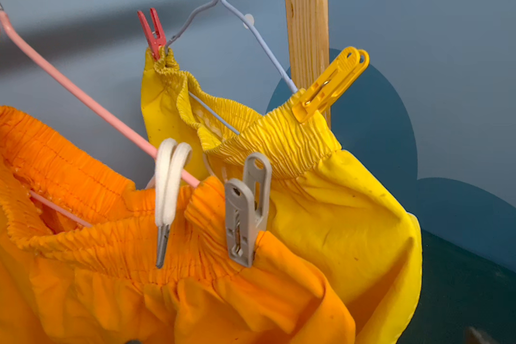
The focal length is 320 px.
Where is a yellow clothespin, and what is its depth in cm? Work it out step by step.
Pixel: (352, 61)
Edges: (298, 120), (362, 50)
Size in pixels = sqrt((362 - 298)^2 + (120 - 50)^2) = 95 px
Real size: about 6.1 cm
Depth = focal length * real size / size in pixels = 320 * 6.1 / 95 = 20.5 cm
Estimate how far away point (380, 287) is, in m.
0.227
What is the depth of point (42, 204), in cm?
24.2
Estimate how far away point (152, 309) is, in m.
0.192
